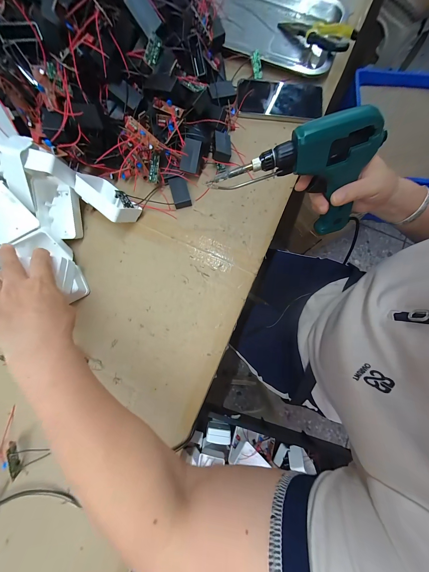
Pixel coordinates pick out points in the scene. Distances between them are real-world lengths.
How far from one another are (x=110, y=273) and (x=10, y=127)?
24.6 centimetres

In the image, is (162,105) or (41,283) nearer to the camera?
(41,283)

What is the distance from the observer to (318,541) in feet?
0.38

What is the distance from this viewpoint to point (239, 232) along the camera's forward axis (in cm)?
34.7

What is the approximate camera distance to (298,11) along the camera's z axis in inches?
17.37

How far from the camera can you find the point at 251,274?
0.33m

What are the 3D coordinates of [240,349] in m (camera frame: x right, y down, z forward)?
(0.064, 0.155, 0.502)

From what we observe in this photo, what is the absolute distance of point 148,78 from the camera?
12.11 inches

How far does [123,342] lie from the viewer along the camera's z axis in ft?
1.02

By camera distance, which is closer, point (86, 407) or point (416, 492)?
point (416, 492)

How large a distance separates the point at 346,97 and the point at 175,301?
58.17 inches

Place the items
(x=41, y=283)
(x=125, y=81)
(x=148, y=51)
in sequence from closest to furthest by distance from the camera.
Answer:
(x=41, y=283) → (x=148, y=51) → (x=125, y=81)

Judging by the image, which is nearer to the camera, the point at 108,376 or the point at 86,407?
the point at 86,407

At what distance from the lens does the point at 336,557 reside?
0.11 metres

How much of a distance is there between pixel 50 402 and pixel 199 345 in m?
0.18

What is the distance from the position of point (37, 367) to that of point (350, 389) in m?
0.30

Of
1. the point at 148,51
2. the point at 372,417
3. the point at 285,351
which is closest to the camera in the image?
the point at 372,417

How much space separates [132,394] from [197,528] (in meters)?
0.19

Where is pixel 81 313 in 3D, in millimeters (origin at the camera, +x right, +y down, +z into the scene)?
(-204, 42, 315)

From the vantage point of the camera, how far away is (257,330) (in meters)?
0.49

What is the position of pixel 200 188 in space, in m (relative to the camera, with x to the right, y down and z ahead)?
(-0.024, -0.170, 0.356)

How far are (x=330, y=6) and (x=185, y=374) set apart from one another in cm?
78.9

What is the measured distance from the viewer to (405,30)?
2.976 feet
